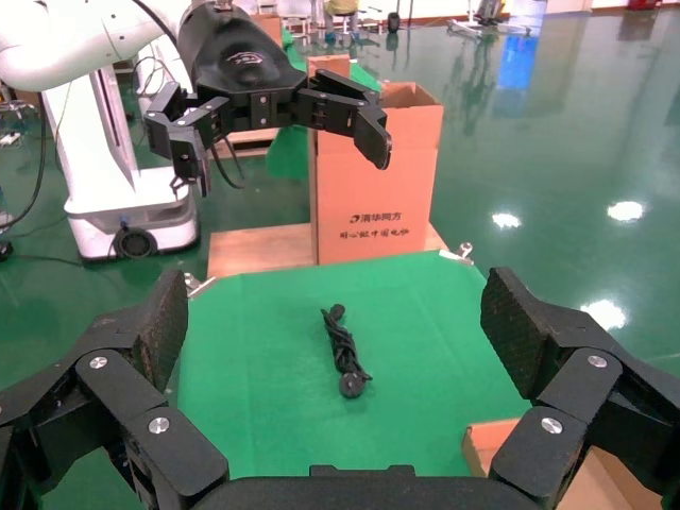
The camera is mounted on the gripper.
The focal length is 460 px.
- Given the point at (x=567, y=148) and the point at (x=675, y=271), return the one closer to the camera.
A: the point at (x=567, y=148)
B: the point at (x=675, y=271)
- B
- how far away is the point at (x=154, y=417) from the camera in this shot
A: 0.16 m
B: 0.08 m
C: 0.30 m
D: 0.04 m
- B
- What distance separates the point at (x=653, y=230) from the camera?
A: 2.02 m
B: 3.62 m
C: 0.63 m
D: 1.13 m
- D
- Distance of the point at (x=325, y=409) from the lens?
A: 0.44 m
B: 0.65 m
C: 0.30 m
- B
